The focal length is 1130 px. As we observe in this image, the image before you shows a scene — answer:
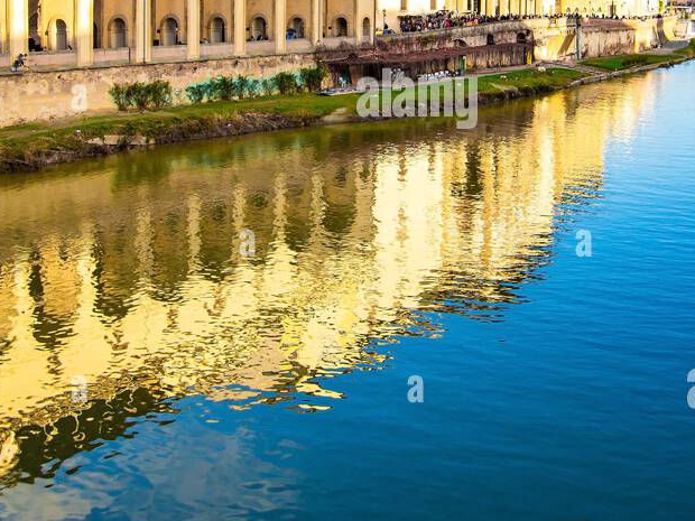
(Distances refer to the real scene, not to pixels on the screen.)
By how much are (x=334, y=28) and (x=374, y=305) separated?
42.5 metres

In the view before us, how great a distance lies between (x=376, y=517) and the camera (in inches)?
555

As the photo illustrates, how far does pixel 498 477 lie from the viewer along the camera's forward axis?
594 inches

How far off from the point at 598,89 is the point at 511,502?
6262 cm

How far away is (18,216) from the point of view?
1226 inches

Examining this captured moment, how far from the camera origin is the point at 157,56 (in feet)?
159

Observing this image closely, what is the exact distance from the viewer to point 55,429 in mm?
16816

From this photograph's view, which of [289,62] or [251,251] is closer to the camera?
[251,251]

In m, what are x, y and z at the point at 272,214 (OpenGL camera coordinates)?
(-2.09, 1.32, -32.20)

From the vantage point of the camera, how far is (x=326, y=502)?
47.5ft

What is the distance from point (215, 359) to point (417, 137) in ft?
99.5

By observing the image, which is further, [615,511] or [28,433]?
[28,433]

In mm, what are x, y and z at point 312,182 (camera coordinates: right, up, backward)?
(-1152, 2598, -37315)

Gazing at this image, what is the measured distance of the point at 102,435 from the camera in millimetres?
16637

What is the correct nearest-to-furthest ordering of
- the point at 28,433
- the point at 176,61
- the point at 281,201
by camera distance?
1. the point at 28,433
2. the point at 281,201
3. the point at 176,61

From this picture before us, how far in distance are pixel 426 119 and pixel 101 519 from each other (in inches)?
1698

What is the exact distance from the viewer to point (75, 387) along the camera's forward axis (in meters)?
18.5

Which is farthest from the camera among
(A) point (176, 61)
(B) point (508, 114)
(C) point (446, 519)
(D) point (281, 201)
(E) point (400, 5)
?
(E) point (400, 5)

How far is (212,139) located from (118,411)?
28.7 metres

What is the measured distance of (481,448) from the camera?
15984 millimetres

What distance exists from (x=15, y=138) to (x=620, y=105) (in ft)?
118

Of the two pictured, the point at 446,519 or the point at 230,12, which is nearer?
the point at 446,519

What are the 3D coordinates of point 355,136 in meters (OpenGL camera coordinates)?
(0.37, 5.35, -48.37)
